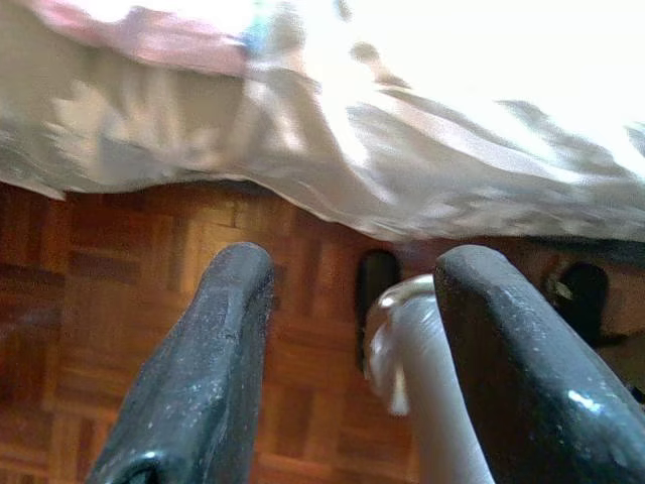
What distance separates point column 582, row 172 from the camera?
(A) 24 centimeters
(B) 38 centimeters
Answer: (A)
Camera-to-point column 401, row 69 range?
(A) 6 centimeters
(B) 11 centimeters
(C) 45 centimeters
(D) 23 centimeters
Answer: (D)
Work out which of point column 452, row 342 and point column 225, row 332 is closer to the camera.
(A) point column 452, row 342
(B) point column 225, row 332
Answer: (B)
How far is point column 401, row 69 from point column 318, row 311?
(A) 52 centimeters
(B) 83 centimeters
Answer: (A)
